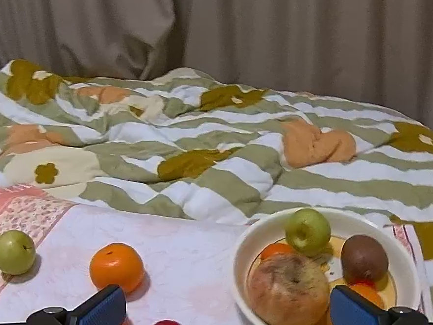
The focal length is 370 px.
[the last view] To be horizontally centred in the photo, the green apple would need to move left.
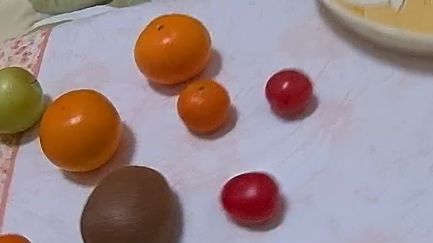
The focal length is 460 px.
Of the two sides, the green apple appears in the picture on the left.
